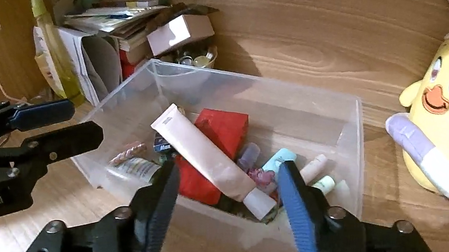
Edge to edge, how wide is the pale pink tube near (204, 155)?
Approx. 29 mm
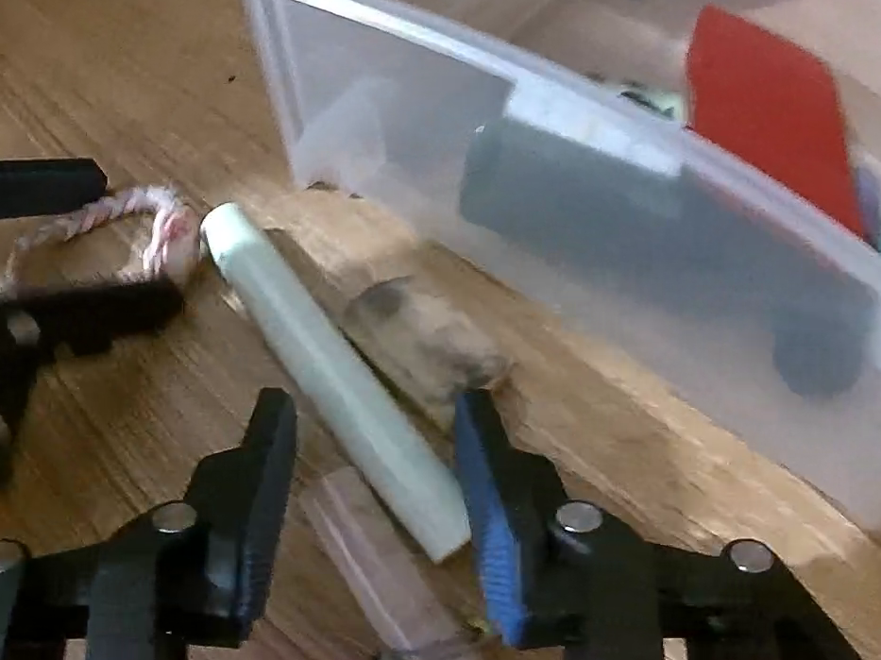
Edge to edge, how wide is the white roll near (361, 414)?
Approx. 15 mm
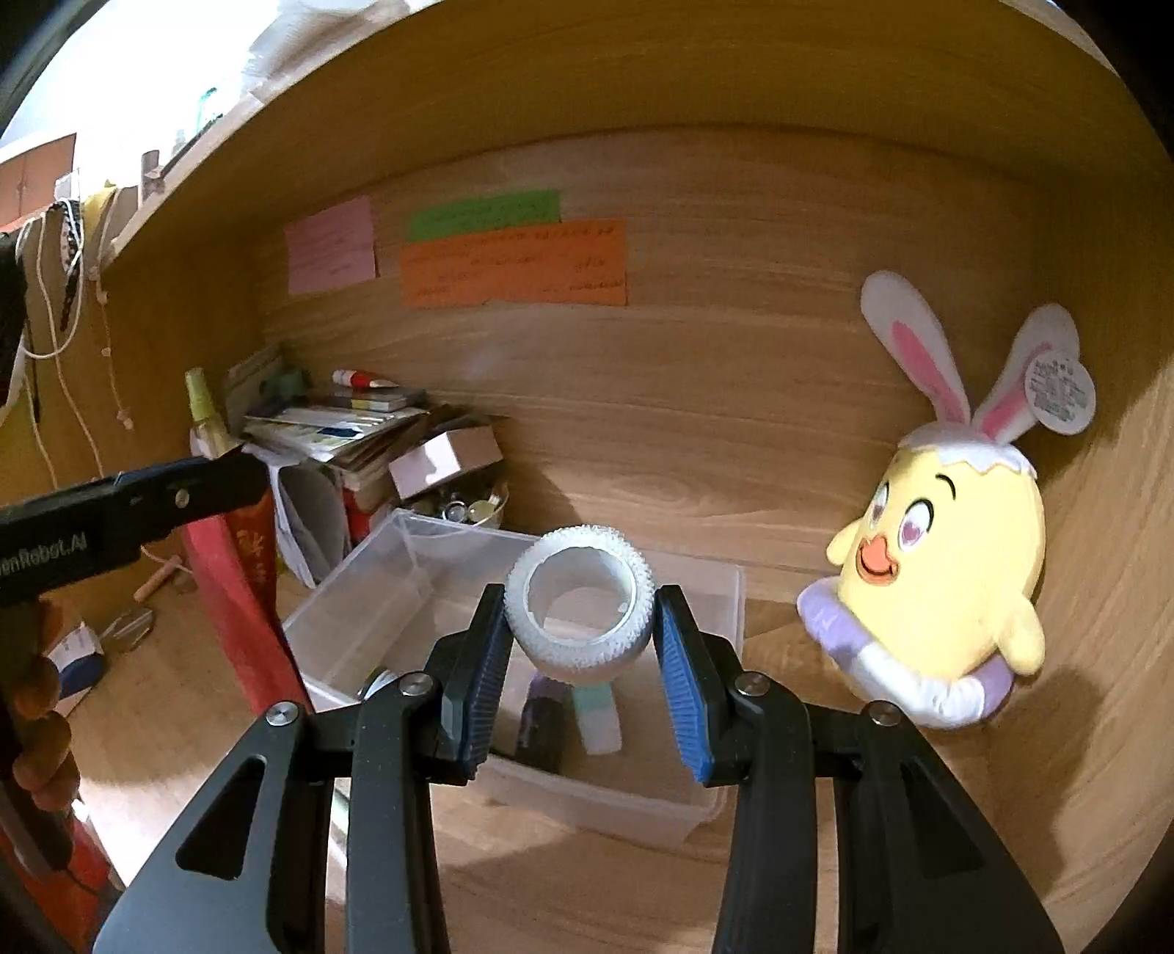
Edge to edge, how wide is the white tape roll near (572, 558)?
Approx. 39 mm
